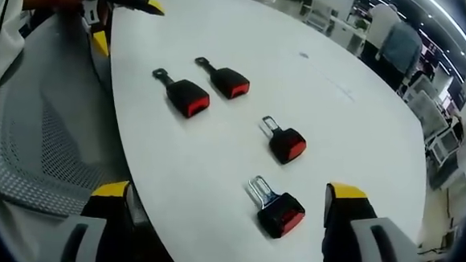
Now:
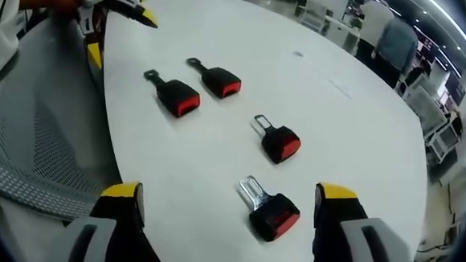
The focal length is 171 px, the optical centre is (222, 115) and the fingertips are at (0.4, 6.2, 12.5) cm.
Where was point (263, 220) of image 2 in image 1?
[271, 217]
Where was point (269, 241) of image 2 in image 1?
[276, 238]
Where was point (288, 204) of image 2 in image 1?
[294, 203]
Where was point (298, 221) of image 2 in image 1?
[303, 219]
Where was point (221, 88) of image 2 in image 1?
[230, 89]
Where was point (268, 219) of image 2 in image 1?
[276, 217]
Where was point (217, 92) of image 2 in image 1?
[226, 92]
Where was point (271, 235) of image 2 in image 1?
[278, 232]
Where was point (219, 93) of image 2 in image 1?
[228, 94]
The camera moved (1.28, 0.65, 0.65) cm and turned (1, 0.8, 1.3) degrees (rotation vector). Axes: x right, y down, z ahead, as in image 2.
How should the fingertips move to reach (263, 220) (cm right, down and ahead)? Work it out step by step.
Match in image 1: (271, 217)
Lens distortion: too large to triangulate
Depth ≈ 17.4 cm
Right of the camera ≈ 5.0 cm
Down from the camera ≈ 12.7 cm
From the fingertips = (right, down, depth) − fingertips = (5.0, 12.7, 17.4) − (0.4, 6.2, 12.5) = (4.6, 6.5, 4.9) cm
Between the fingers? no
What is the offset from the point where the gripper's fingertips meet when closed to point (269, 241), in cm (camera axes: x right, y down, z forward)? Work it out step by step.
Match in image 1: (276, 238)
Lens distortion: too large to triangulate
Depth ≈ 16.9 cm
Right of the camera ≈ 6.1 cm
Down from the camera ≈ 16.3 cm
From the fingertips = (right, down, depth) − fingertips = (6.1, 16.3, 16.9) − (0.4, 6.2, 12.5) = (5.7, 10.1, 4.4) cm
Between the fingers? no
